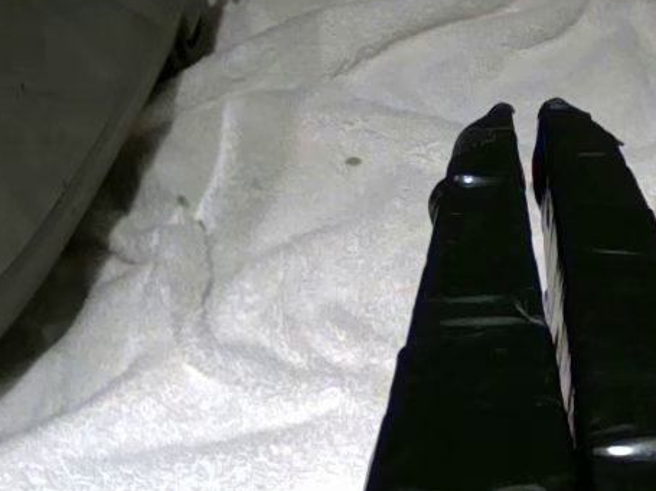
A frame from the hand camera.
Input: What depth does the camera see the spot at pixel (x=437, y=87) at in centimeters? Digits only.
Output: 47.1
Input: Let me know the depth of the spot at pixel (x=215, y=413). In centimeters, please. Digits only.
Output: 35.5
Input: Compute the norm of the vector from the spot at pixel (x=244, y=452) to the spot at pixel (x=101, y=336). In centimeters, please. Digits only.
Output: 8.6
Input: How far from the camera would you say the spot at pixel (x=101, y=336) is in centimeters? Digits only.
Output: 38.9
